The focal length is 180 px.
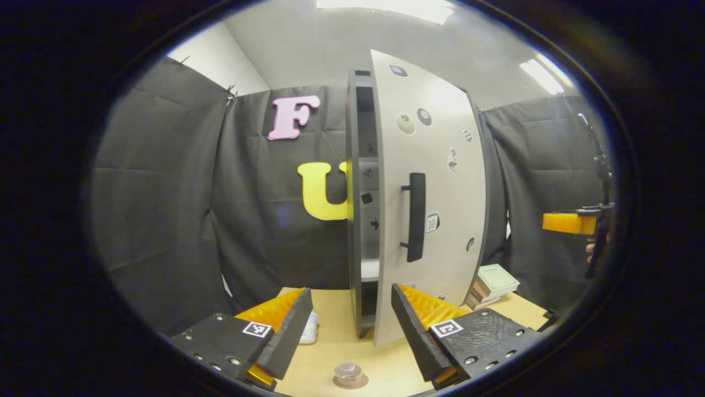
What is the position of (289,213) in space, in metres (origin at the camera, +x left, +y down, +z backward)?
(0.308, 0.067, -0.847)

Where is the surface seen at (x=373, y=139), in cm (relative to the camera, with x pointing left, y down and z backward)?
(-9.2, -29.8, -69.8)

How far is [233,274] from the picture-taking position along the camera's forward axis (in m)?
0.796

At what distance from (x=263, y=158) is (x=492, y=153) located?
4.912ft

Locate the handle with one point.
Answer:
(415, 216)

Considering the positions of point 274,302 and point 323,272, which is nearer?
point 274,302

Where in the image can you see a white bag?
(309, 327)

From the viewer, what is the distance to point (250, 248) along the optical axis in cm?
81.9

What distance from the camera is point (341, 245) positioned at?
0.874m

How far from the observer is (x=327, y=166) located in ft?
2.862

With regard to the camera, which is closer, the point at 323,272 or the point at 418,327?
the point at 418,327

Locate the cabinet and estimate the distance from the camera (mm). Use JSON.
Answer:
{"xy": [354, 220], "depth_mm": 390}

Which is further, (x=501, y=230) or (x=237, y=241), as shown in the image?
(x=501, y=230)

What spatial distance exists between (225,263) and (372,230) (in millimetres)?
879

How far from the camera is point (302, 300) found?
12.2 cm

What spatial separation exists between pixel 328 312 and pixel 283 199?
0.667 m

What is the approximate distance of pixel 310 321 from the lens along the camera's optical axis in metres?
0.483

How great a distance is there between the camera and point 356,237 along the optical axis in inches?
15.27

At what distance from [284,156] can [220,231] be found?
60.8 centimetres

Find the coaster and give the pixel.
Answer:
[353, 382]

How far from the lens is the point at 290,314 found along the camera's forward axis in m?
0.094

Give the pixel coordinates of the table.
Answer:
(379, 369)
